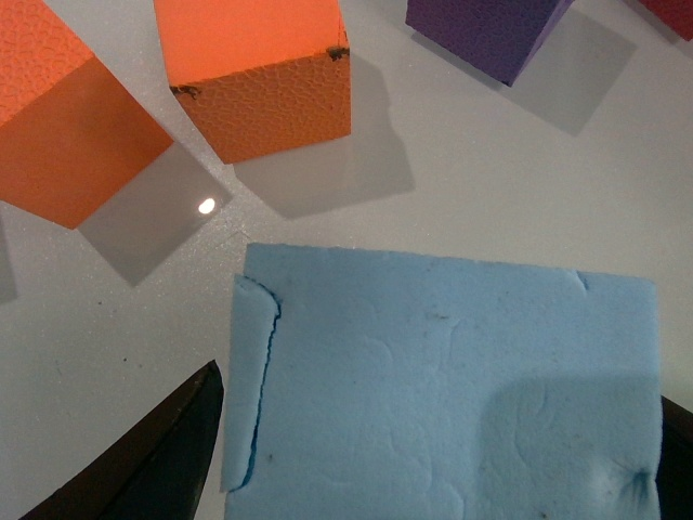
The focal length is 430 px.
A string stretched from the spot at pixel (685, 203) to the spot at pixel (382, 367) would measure 20.3cm.
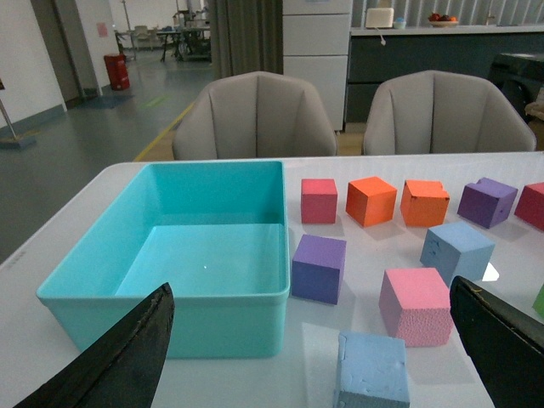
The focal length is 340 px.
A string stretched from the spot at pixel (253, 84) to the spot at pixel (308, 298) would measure 80.4cm.
